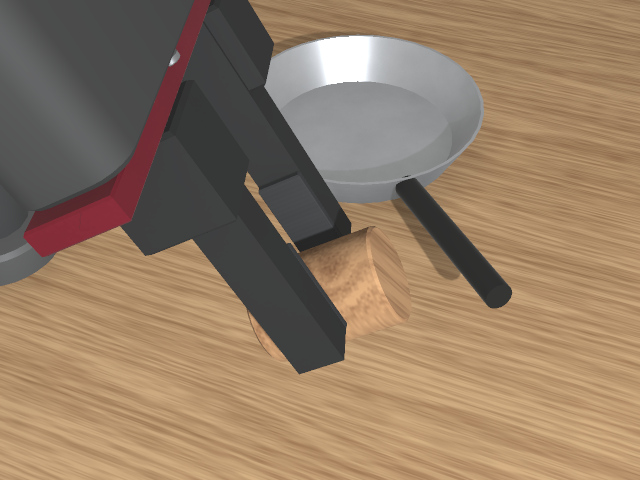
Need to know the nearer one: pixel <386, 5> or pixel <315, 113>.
Pixel <315, 113>
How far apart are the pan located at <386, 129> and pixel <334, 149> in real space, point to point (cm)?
6.1 cm
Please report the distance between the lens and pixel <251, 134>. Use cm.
23.1 cm
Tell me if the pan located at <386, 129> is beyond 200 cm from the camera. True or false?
False
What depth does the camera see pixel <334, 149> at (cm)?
87.2 cm
